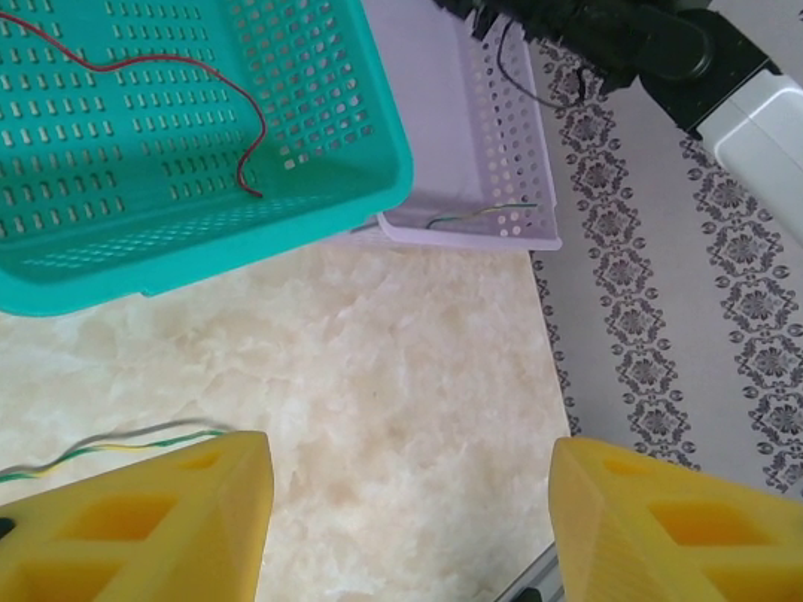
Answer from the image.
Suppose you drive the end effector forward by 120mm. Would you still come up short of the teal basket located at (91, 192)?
Yep
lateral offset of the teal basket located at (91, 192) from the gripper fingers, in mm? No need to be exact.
183mm to the left
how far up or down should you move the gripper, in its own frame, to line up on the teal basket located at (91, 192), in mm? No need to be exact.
45mm down
